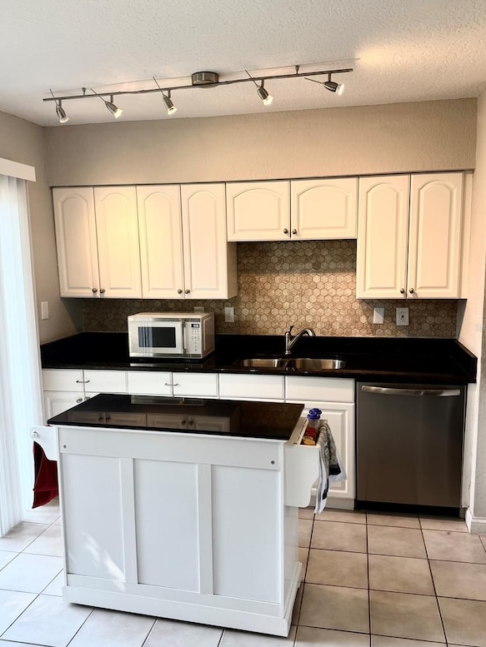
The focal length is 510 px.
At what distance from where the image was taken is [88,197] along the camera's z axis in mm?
3721

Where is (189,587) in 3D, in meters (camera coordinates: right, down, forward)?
(-0.23, 1.15, 2.22)

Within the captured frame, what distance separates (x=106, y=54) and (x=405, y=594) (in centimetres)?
293

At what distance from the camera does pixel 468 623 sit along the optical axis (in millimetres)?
2240

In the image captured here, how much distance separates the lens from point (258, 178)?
3.44 metres

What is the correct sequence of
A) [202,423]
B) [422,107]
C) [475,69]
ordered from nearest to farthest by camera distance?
[202,423] → [475,69] → [422,107]

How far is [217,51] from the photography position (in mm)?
2364

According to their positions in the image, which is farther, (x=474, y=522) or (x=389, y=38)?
(x=474, y=522)

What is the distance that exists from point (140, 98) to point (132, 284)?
4.16 ft

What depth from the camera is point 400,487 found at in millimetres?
3178

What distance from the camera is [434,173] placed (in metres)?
3.21

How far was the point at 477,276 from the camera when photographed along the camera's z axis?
3.00 m

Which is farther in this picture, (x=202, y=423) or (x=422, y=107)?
(x=422, y=107)

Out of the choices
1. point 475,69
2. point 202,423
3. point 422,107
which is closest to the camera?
point 202,423

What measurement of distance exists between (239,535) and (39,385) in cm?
191

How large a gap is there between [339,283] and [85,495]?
2284mm

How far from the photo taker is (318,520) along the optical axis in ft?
10.5

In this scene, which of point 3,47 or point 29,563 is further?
point 29,563

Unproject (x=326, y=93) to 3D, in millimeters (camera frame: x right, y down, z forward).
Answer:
(485, -1338, 2984)

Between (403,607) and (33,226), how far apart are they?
126 inches

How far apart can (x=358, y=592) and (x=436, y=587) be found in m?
0.39

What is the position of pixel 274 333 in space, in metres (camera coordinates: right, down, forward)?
(0.24, 0.08, 3.89)

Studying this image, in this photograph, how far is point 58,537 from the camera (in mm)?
3050
